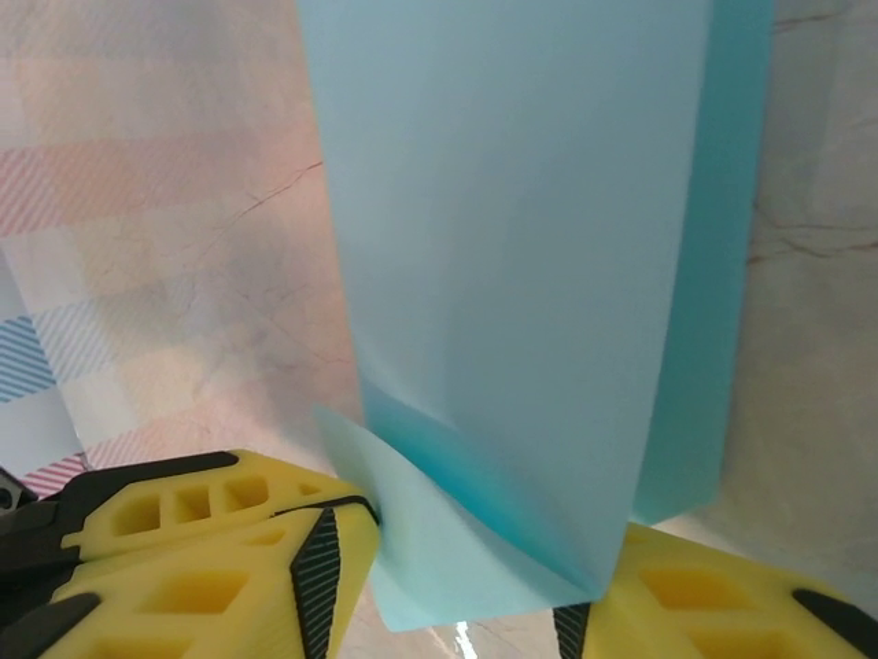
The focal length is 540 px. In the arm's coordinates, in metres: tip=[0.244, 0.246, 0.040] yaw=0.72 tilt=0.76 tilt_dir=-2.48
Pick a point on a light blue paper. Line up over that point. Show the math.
Light blue paper: at (508, 140)
Going straight down, the gripper lands at: (472, 510)
Error right in the picture ≈ -0.005 m, ignoring height (the point only appears right of the landing spot because of the viewpoint)
Error up in the picture ≈ 0.063 m
Picture right, in the arm's axes = (cos(yaw), sin(yaw)) = (cos(0.72), sin(0.72)) = (0.752, 0.659)
Picture up, in the arm's axes = (-sin(yaw), cos(yaw)) = (-0.659, 0.752)
Move = error right × picture right + error up × picture up = -0.005 × (0.752, 0.659) + 0.063 × (-0.659, 0.752) = (-0.045, 0.044) m
Goal = tip + move = (0.244, 0.246) + (-0.045, 0.044) = (0.199, 0.290) m
Distance to move = √((-0.045)² + 0.044²) = 0.063 m
Lined up before moving (within 0.02 m)? 0.063 ≥ 0.02, so no
